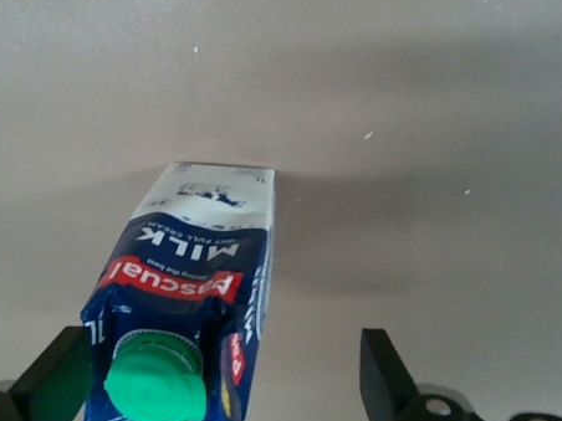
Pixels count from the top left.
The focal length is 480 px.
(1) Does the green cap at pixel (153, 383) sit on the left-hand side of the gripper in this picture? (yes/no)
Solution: yes
